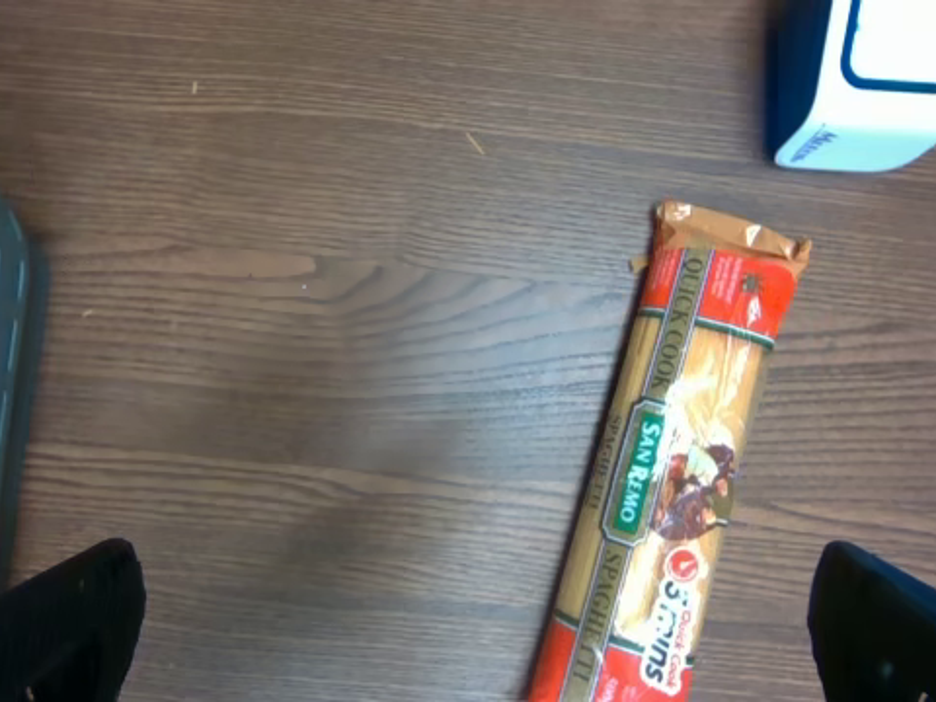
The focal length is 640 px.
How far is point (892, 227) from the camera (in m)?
0.412
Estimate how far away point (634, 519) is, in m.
0.346
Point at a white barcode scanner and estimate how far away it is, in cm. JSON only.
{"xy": [870, 57], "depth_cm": 34.5}
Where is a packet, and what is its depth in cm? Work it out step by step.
Pixel: (728, 266)
Edges: (598, 449), (734, 485)
Apparent size = sqrt((734 - 598)**2 + (485 - 449)**2) = 141 px
Real size ~ 7.6 cm
Depth = focal length * real size / apparent size = 640 * 7.6 / 141 = 34.5 cm
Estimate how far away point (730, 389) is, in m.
0.352
